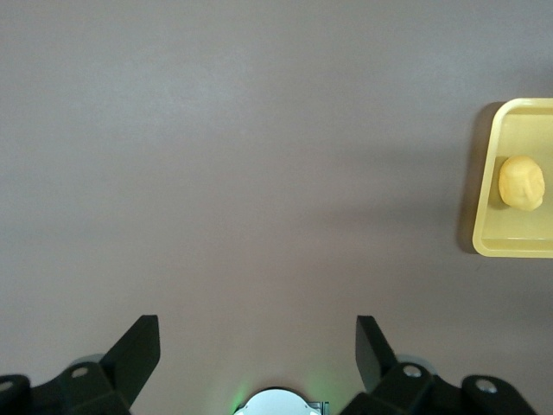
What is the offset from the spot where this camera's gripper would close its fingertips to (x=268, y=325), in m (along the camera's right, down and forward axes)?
(-0.011, 0.162, 0.493)

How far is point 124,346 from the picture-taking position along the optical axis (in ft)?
0.401

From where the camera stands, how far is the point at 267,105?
0.549 meters

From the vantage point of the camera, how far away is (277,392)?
683 mm

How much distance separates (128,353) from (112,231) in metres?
0.563

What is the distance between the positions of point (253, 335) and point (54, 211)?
444 millimetres

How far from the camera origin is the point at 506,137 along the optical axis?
54.2 centimetres

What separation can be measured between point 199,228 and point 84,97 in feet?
0.964

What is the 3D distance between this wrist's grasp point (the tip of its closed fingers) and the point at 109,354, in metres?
0.069

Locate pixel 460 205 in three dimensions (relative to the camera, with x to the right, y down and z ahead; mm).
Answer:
(315, -10, 576)

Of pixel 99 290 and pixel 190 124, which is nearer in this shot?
pixel 190 124

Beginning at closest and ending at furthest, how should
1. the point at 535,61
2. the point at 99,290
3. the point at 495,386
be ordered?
the point at 495,386
the point at 535,61
the point at 99,290

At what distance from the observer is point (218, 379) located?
69.9 cm

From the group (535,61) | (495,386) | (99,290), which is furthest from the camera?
(99,290)

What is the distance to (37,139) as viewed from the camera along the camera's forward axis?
0.584 m

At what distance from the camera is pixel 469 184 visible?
1.858 feet

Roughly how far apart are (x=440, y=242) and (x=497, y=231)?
9.8cm

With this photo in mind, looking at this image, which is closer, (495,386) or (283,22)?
(495,386)

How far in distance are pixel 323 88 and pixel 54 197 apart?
520mm

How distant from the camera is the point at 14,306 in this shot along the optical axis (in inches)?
26.67

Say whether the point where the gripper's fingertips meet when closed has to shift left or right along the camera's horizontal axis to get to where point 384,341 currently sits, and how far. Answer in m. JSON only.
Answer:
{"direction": "right", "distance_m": 0.050}

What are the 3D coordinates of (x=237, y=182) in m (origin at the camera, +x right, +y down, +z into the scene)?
(-0.073, -0.049, 0.585)

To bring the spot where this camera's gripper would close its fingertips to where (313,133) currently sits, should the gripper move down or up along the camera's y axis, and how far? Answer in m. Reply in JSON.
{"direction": "up", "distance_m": 0.191}

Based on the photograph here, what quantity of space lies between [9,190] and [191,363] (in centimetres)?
48.1

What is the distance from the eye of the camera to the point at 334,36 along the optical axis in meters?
0.517

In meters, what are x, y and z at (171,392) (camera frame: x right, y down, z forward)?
(-0.231, 0.389, 0.714)
